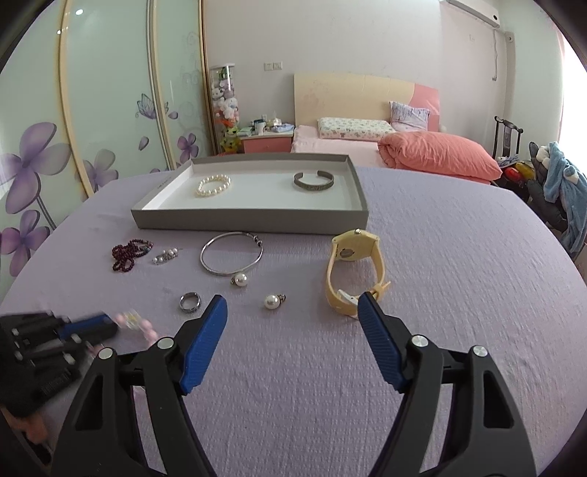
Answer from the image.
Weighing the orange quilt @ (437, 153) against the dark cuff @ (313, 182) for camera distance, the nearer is the dark cuff.
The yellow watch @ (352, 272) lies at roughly 0.215 metres from the camera.
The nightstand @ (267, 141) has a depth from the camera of 1.858 metres.
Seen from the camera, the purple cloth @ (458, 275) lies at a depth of 0.199 metres.
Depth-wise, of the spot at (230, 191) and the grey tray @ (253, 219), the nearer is the grey tray @ (253, 219).
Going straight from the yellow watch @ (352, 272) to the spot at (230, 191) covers 0.241 metres.
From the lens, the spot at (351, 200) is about 0.318 metres away.
